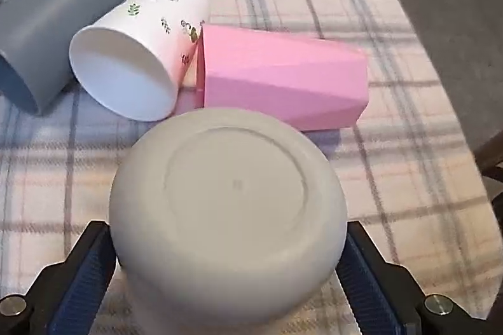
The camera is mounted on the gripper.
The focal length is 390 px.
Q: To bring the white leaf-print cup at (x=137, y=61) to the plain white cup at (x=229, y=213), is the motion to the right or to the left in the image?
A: right
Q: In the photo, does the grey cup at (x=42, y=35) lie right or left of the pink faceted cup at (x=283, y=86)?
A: left
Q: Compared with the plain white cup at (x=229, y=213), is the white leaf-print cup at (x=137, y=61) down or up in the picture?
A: up
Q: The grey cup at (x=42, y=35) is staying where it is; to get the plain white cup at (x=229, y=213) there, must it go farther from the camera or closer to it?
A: farther
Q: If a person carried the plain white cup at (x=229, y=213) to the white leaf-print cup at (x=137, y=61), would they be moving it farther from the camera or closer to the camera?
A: farther
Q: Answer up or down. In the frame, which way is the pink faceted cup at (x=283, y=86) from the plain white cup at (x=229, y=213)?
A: up
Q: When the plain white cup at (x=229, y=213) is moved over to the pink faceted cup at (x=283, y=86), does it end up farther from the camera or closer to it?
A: farther
